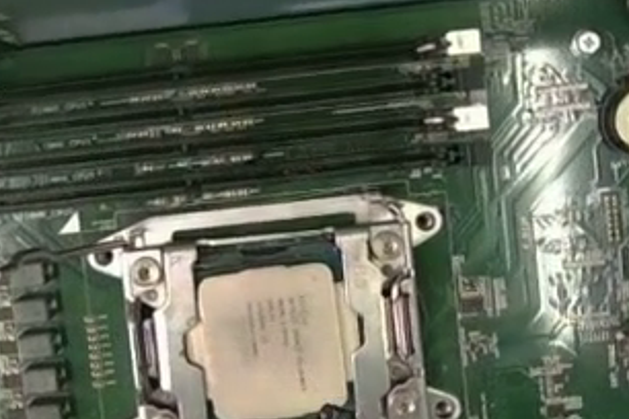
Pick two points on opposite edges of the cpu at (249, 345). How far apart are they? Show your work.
Physical span: about 4.6 cm
Endpoints: (188, 351), (348, 336)
Span in pixels = sqrt((348 - 188)^2 + (351 - 336)^2) = 161 px
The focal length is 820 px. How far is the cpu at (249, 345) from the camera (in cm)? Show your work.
Distance = focal length * physical span / span in pixels = 820 * 4.6 / 161 = 23.4 cm
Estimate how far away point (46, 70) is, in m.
0.239
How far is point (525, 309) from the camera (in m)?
0.241
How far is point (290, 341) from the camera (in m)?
0.233
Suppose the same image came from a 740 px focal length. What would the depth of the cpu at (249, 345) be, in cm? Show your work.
Distance = focal length * physical span / span in pixels = 740 * 4.6 / 161 = 21.1 cm
